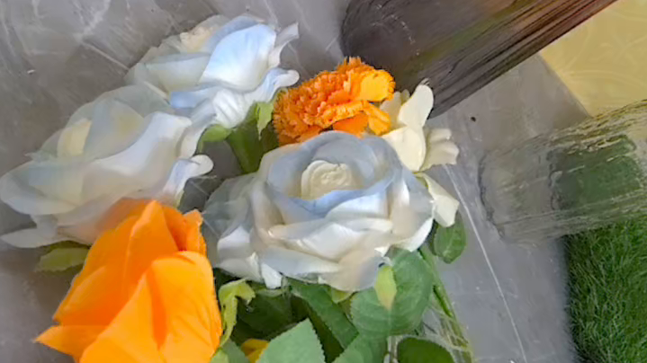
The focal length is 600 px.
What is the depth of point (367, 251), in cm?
24.3
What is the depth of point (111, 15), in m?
0.317
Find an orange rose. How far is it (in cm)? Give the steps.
Position in the image: (140, 315)
Endpoints: (54, 319), (213, 284)
Size in pixels = √((213 − 54)² + (319 − 284)²) = 163 px
True size ≈ 5.3 cm
Distance from the camera = focal length × true size ÷ size in pixels = 600 × 5.3 ÷ 163 = 19.5 cm
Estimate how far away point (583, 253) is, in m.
0.548
